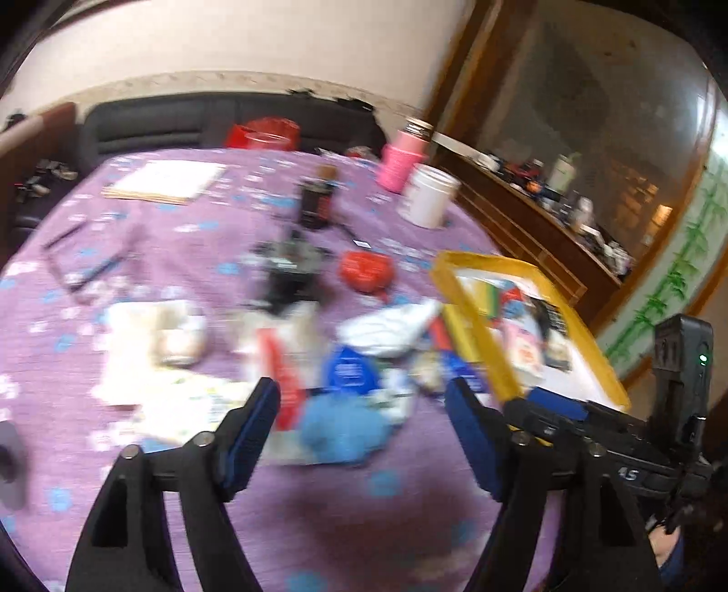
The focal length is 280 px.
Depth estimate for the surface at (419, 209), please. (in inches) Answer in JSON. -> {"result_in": 19.5}
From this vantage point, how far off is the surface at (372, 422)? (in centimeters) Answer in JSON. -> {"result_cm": 17.1}
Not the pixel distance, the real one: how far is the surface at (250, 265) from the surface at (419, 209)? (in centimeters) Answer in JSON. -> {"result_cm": 33.4}
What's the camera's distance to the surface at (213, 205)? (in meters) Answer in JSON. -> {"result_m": 0.366}
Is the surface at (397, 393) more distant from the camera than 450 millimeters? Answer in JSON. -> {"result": false}
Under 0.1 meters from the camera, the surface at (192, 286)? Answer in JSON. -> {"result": false}
